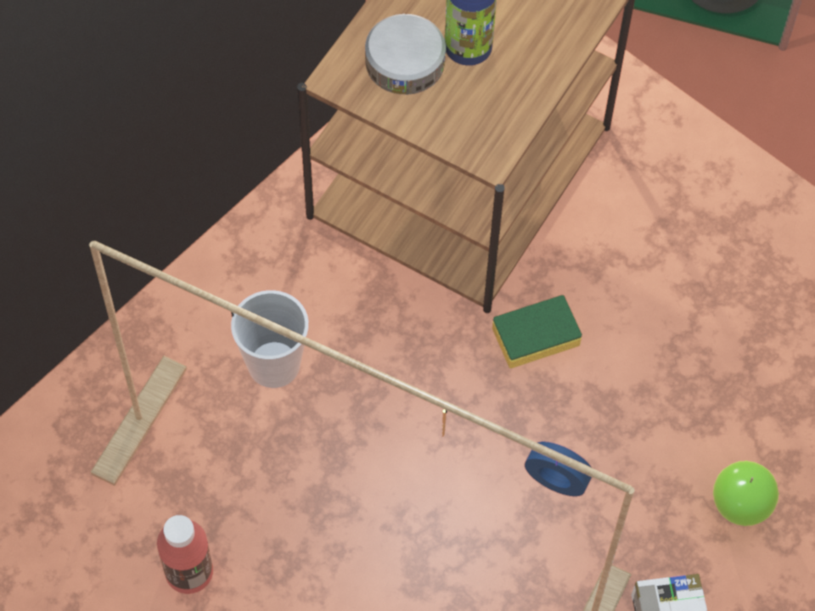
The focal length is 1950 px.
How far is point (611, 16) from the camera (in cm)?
211.1
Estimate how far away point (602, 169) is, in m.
2.338
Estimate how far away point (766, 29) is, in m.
3.417
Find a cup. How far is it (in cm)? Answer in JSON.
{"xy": [270, 339], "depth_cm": 187.9}
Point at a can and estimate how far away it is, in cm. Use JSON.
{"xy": [405, 54], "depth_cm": 204.2}
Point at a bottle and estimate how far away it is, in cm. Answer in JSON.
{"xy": [185, 555], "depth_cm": 199.9}
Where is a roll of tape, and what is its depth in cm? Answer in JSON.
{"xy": [558, 473], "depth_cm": 178.6}
